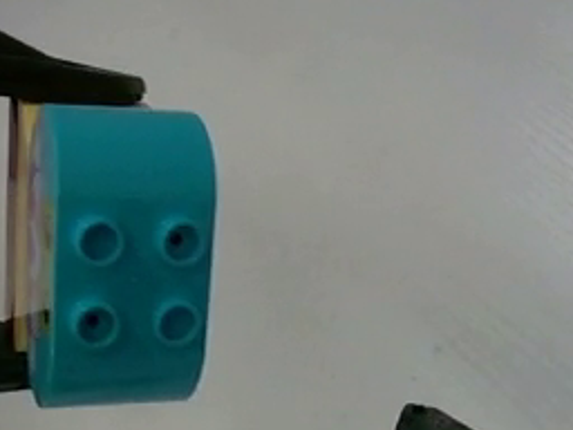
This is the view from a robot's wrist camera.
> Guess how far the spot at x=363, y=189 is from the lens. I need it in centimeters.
44.8
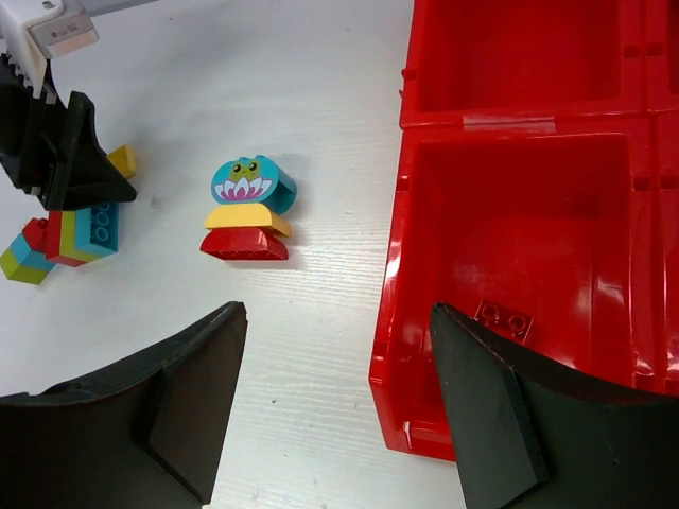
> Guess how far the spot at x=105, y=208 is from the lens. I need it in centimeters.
40.3
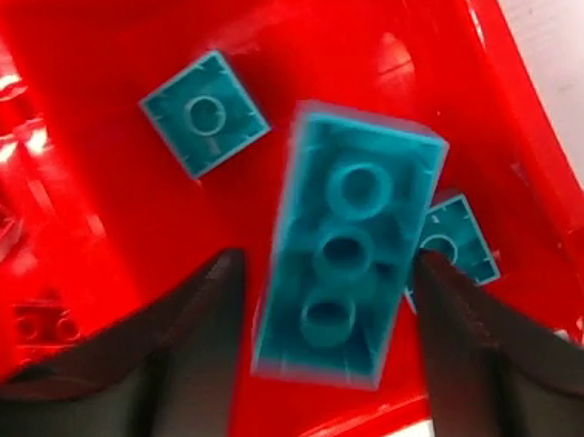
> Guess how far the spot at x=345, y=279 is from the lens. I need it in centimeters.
13.7
